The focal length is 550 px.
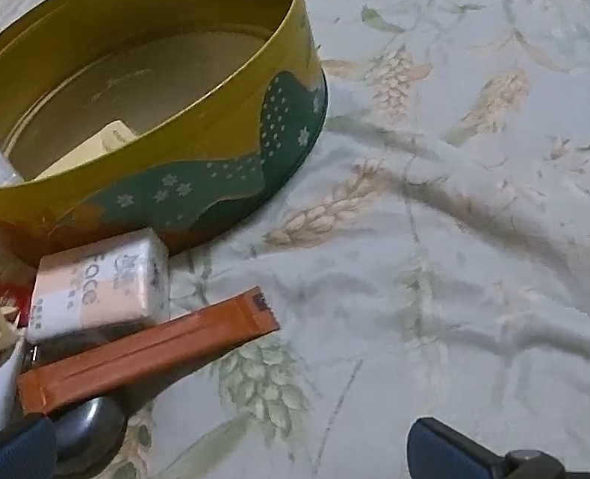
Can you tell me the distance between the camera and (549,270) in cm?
24.8

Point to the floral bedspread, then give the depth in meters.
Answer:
[505, 230], 0.263 meters

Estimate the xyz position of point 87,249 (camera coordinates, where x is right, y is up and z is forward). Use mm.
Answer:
(-111, -4, 285)

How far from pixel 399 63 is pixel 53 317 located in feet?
0.921

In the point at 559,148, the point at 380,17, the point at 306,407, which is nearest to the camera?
the point at 306,407

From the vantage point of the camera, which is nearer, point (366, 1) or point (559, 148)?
point (559, 148)

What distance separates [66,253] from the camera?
0.946 feet

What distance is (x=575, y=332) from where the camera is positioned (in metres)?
0.229

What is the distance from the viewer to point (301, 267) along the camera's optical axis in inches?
11.10

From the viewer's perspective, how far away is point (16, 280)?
32.5 centimetres

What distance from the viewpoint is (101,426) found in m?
0.230

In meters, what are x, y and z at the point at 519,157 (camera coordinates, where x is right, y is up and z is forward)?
(0.127, 0.048, 0.296)

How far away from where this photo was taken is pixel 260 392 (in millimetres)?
243

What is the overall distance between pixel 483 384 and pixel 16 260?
0.295 meters

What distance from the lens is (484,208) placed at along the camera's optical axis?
0.882ft

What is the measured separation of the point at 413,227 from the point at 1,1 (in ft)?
2.109

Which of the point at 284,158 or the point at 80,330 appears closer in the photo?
the point at 80,330

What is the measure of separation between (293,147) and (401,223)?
0.272 ft
